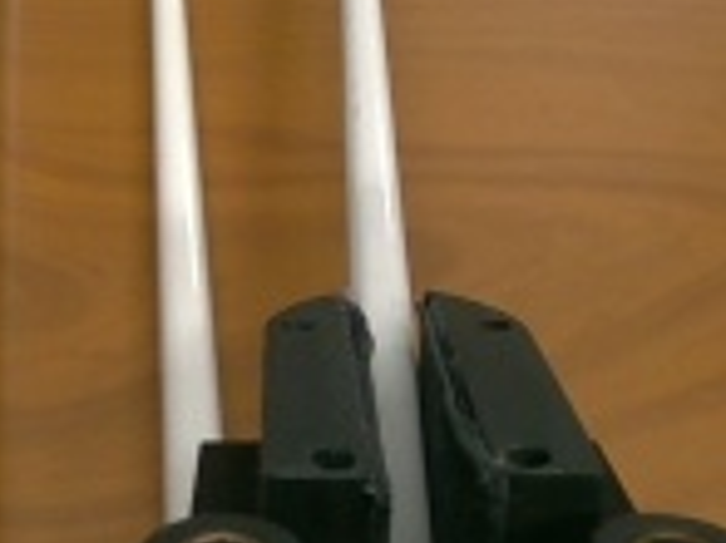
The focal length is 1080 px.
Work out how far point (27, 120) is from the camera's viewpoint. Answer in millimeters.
Approximately 149 mm.
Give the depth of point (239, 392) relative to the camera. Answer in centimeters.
Estimated at 11.0 cm.
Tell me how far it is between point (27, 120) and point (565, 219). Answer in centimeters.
That's roughly 7.8 cm.
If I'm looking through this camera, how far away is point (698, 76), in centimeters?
Point (698, 76) sits about 19.0 cm away.
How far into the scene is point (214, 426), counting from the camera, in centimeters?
It's roughly 10.1 cm from the lens.
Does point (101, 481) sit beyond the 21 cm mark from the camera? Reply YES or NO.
NO
